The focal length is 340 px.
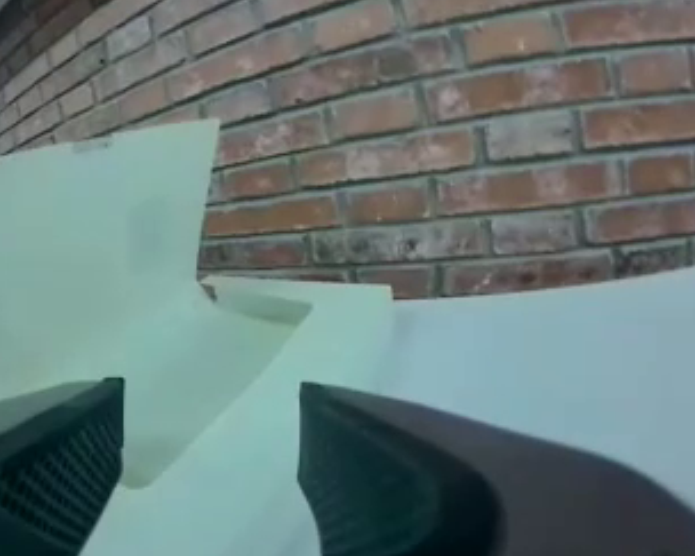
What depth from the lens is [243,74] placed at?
425mm

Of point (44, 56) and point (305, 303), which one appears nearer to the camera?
point (305, 303)

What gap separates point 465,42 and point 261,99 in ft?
0.903

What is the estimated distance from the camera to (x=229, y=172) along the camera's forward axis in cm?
49.8

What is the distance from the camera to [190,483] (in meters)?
0.175

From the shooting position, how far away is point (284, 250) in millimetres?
542

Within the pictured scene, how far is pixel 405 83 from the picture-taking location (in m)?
0.408

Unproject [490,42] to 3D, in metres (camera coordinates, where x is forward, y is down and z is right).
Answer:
(0.372, -0.261, 0.190)

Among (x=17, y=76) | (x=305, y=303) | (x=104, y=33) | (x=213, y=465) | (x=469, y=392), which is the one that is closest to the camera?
(x=213, y=465)

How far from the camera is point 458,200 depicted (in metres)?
0.464

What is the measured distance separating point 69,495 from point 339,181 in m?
0.462

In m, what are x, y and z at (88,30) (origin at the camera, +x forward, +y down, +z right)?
(0.407, -0.460, -0.445)

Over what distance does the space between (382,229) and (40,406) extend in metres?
0.468

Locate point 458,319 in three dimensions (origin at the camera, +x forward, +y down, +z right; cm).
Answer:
(40.5, 4.5, 12.1)

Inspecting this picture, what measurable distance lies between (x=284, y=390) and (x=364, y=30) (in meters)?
0.413

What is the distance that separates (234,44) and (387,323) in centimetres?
42.1

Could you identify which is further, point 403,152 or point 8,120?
point 8,120

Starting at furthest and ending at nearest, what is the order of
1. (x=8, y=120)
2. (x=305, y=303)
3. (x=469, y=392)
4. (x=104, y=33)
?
(x=8, y=120) → (x=104, y=33) → (x=305, y=303) → (x=469, y=392)

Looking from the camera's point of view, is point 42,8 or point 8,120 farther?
point 8,120

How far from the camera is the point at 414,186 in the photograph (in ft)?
1.527

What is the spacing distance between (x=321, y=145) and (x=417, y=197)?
146mm

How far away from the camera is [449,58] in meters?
0.387

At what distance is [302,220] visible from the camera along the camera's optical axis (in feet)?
1.686
